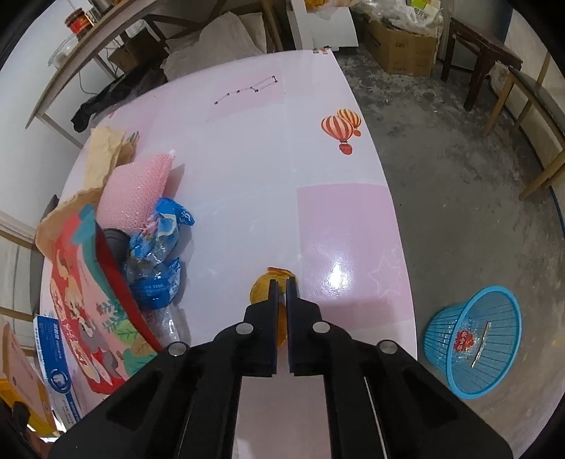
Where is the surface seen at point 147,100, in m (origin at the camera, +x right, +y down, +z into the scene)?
(-0.260, -0.261, 0.306)

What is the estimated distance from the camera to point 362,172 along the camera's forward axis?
0.496 feet

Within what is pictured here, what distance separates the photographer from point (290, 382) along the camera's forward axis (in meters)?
0.113

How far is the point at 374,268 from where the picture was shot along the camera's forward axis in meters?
0.127

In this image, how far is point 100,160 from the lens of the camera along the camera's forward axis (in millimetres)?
183

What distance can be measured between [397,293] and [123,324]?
0.538ft

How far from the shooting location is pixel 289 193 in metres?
0.158

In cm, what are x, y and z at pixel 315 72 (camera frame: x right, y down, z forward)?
(4.2, -19.4, 20.8)

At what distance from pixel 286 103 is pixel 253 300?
0.613ft

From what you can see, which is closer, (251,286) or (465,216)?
(251,286)

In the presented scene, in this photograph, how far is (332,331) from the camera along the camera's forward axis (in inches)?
3.00

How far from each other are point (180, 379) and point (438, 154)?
925mm

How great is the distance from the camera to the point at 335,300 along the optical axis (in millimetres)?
126

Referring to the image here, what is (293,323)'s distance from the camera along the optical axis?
0.275 feet

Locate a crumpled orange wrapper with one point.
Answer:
(262, 288)

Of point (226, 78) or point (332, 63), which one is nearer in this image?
point (332, 63)

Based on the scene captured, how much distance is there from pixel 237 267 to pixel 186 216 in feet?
0.195
